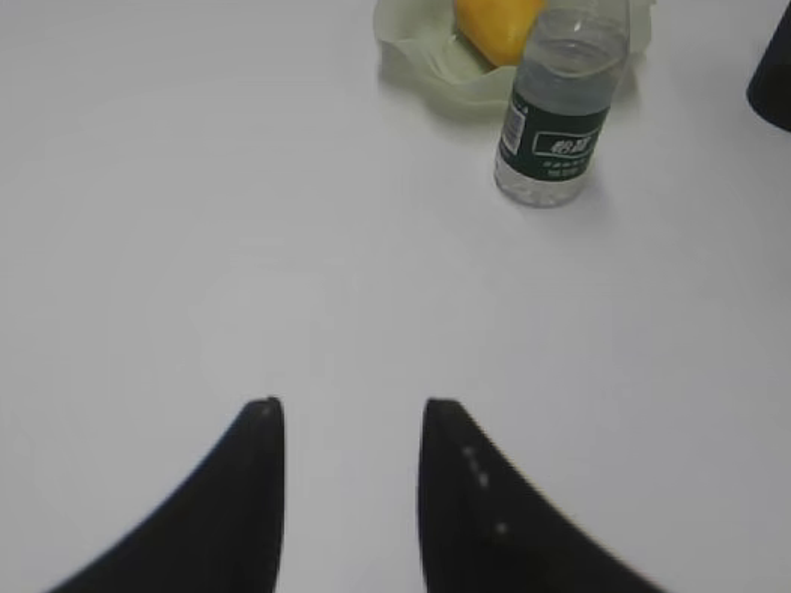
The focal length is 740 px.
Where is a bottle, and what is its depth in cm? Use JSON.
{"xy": [576, 48], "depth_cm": 39.8}
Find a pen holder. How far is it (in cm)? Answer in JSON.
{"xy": [782, 85], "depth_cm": 52.2}
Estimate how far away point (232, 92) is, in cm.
55.7
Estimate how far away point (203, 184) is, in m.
0.491
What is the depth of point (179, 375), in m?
0.392
